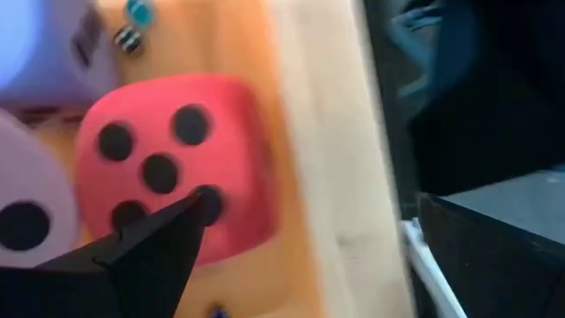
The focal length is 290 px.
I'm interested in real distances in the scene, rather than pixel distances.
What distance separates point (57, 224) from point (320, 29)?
217 millimetres

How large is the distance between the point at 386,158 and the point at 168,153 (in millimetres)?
187

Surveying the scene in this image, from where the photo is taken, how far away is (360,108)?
24.4 cm

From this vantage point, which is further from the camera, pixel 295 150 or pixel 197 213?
pixel 295 150

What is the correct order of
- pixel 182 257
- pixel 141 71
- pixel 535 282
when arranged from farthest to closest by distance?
pixel 141 71, pixel 182 257, pixel 535 282

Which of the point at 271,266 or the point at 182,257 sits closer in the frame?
the point at 182,257

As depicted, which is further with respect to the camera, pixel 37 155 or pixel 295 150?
pixel 295 150

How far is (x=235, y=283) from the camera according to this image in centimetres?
22.1

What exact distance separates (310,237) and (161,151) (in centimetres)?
15.0

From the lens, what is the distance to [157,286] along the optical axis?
0.248ft

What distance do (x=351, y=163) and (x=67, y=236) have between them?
0.633 feet

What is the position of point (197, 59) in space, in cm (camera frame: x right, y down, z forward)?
(-6.4, -7.5, 21.7)

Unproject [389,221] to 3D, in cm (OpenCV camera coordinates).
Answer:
(9.1, 5.3, 24.6)

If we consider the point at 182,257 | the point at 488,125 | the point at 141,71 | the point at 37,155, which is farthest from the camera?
the point at 488,125

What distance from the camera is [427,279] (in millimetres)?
202

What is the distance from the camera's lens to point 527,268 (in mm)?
63

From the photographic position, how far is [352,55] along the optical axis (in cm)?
24.3

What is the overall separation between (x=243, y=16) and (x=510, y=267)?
0.740 feet

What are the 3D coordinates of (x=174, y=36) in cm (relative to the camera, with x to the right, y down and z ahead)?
(-8.0, -9.1, 21.5)

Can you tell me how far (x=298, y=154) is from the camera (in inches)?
9.15

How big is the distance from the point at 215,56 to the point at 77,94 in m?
0.103

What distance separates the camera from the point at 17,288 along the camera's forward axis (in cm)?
4.1

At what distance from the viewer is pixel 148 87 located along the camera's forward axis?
0.123m
